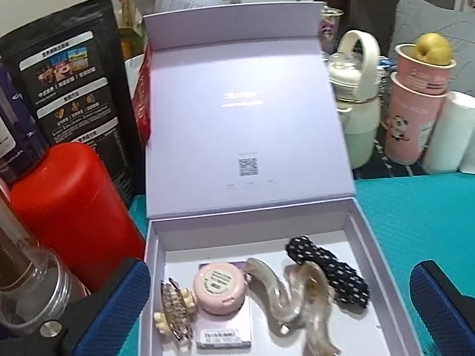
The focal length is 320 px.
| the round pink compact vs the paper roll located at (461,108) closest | round pink compact |
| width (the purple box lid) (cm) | 21.7 |
